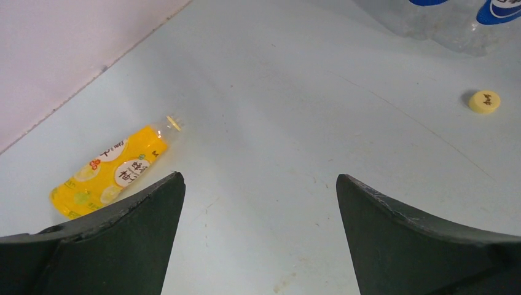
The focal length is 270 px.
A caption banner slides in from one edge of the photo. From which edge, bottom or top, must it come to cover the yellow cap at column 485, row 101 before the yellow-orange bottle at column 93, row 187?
top
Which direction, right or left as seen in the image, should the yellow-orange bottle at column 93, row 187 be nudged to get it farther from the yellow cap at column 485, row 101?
left
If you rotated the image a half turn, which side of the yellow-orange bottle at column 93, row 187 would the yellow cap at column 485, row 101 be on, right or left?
left
